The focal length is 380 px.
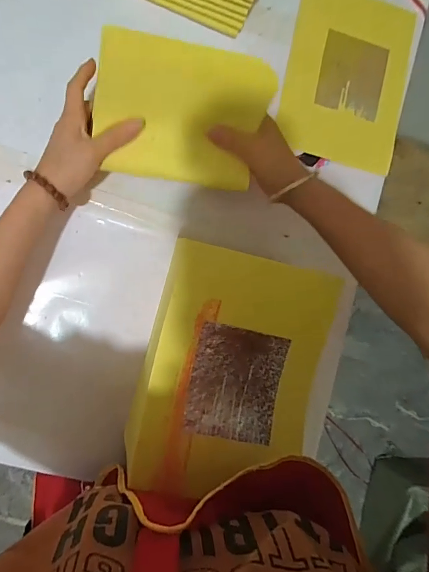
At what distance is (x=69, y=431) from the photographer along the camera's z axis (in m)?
0.44

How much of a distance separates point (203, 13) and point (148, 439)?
469 mm

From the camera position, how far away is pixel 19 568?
216mm

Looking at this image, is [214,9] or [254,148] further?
[214,9]

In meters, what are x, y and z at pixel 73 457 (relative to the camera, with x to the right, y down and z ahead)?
(-0.165, 0.195, 0.436)

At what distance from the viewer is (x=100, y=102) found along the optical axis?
32.5cm

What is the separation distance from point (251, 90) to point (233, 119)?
0.03 m

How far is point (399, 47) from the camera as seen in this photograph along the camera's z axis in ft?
1.68

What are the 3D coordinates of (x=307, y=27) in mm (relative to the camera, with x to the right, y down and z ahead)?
(115, -330, 476)

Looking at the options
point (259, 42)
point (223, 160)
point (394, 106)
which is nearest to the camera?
point (223, 160)

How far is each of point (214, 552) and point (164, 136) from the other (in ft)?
1.08

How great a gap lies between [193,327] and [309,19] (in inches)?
16.49

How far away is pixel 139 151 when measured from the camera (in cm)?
35.7

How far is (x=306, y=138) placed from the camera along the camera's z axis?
0.49 m

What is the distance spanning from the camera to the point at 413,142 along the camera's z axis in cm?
145.4

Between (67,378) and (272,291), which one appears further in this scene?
(67,378)

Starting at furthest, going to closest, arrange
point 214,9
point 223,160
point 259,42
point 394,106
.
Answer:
point 394,106 → point 259,42 → point 214,9 → point 223,160

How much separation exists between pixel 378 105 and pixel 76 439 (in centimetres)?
56.8

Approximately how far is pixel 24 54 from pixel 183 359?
394 mm

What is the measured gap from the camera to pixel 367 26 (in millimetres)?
501

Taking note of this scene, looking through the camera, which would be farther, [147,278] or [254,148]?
[147,278]

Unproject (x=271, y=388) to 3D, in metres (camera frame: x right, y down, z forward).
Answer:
(0.052, 0.098, 0.394)

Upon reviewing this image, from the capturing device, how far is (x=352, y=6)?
0.49 m
